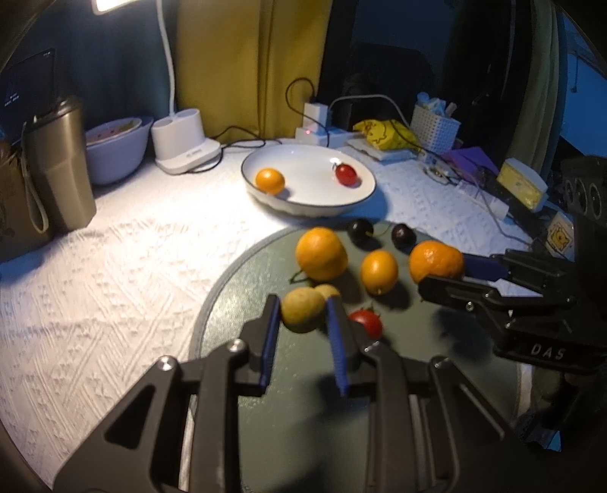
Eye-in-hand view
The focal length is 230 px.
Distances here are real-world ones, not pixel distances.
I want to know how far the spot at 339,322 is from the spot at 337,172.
25.2 centimeters.
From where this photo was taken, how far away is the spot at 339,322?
9.7 centimeters.
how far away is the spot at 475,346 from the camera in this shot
15.6 centimeters.
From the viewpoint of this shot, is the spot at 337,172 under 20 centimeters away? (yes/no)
No.
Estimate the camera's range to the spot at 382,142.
39.8 centimeters.
